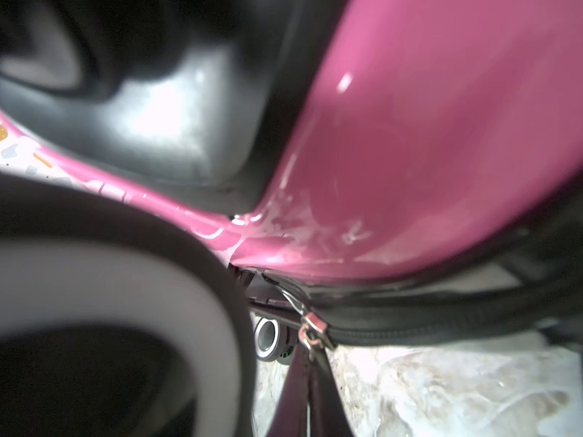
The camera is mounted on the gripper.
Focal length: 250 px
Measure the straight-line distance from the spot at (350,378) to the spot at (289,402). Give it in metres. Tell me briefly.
The spot at (350,378) and the spot at (289,402) sit about 0.193 m from each other.
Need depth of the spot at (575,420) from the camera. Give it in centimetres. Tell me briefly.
From the lens, the spot at (575,420) is about 9.6 cm away.
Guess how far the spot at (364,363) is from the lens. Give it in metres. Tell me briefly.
From where the picture was taken, the spot at (364,363) is about 0.217 m away.
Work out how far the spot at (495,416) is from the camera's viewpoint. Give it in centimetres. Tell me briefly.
Seen from the camera, the spot at (495,416) lies at a depth of 12.1 cm.
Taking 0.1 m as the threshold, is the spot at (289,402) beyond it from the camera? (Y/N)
N
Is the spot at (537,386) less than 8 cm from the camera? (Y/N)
N
